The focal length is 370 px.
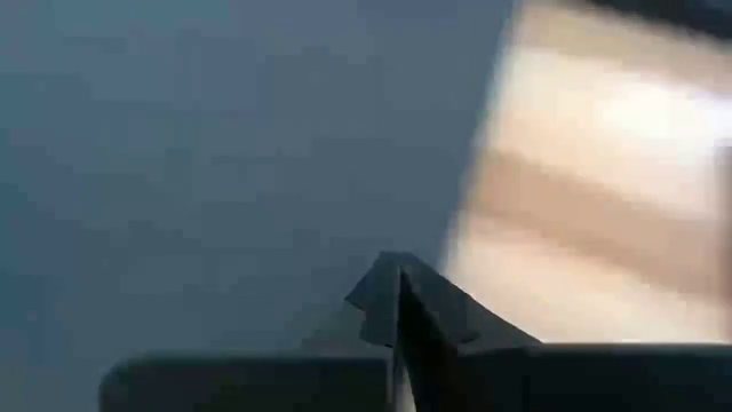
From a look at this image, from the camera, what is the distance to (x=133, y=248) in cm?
12.9

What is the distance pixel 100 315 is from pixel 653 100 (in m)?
0.228

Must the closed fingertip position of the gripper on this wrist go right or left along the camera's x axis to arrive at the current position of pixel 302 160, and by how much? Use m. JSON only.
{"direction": "left", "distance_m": 0.035}

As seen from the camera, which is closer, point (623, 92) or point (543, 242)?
point (543, 242)

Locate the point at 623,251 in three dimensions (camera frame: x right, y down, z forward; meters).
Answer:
(0.091, 0.015, 0.129)

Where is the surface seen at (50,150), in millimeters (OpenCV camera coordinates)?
(-124, -22, 143)

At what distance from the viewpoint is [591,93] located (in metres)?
0.157

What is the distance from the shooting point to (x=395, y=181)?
137 millimetres

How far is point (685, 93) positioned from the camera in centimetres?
15.8

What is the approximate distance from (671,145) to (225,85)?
182 millimetres

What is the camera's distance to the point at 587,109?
0.154 metres

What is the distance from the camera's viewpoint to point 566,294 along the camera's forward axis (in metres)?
0.123

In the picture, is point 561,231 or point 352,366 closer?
point 352,366

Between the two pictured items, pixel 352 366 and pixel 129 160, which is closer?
pixel 352 366

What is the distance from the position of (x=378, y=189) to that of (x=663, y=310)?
10.4cm

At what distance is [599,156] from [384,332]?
5.06 inches

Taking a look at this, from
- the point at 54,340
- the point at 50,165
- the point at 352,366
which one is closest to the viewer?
the point at 352,366

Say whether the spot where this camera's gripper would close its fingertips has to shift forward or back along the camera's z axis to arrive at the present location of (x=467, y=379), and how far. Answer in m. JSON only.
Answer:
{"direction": "back", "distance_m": 0.055}

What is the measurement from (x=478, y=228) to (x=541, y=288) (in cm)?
2.9

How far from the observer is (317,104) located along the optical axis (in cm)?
14.8

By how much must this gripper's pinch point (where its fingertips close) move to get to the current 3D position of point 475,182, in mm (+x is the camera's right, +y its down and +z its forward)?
(30, -28, 29)

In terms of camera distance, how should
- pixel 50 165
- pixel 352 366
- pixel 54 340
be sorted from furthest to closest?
pixel 50 165 → pixel 54 340 → pixel 352 366

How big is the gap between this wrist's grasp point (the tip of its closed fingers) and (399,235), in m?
0.022

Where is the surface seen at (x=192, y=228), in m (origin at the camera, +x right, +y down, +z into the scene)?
(-0.061, 0.007, 0.130)

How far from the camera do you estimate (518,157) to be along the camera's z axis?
14.4 centimetres

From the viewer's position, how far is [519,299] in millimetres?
123

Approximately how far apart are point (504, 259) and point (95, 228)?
0.146 meters
